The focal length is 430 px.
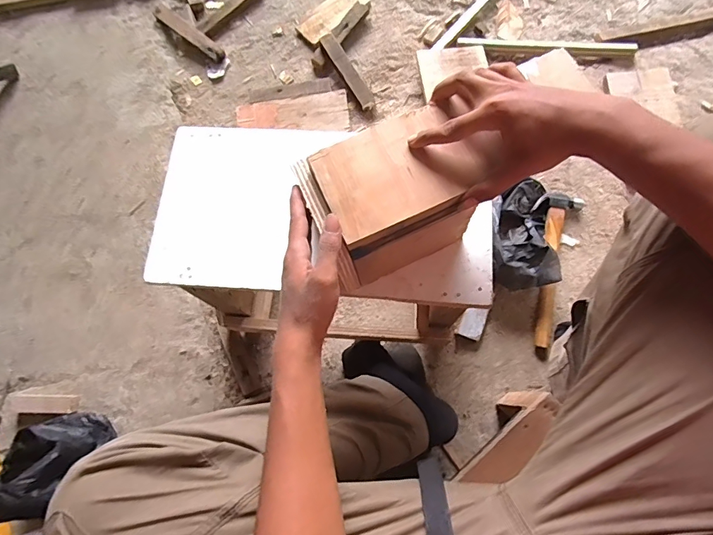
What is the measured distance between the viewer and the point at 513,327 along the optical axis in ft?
2.399

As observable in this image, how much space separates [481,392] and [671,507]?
15.22 inches

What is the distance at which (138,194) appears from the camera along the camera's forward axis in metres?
0.841

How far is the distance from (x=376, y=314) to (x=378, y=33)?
23.94 inches

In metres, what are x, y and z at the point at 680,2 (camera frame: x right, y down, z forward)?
(0.682, -0.557, 0.855)

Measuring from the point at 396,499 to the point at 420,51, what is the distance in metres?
0.820

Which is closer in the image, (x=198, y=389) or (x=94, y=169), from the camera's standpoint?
(x=198, y=389)

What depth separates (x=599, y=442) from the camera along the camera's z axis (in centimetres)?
35.5

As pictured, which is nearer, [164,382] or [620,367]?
[620,367]

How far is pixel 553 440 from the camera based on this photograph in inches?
15.19

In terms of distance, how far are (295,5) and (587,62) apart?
2.088 ft

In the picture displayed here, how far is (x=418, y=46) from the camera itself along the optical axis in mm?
904

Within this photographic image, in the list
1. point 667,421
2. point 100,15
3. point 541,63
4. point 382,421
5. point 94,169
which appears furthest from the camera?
point 100,15

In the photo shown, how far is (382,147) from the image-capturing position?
1.397 feet

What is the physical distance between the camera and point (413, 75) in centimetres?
89.0

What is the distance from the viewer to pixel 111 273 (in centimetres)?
80.2

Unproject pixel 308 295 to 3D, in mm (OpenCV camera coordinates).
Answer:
(-42, 25, 385)

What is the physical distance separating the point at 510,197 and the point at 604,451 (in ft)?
1.603

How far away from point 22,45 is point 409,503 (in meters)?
1.181

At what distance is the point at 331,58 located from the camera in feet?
2.874

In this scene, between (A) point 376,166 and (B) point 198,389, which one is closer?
(A) point 376,166

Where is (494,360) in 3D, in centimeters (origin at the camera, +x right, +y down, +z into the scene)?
(24.0, 16.1, 72.4)

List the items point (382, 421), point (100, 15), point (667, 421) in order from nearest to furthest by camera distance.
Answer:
1. point (667, 421)
2. point (382, 421)
3. point (100, 15)
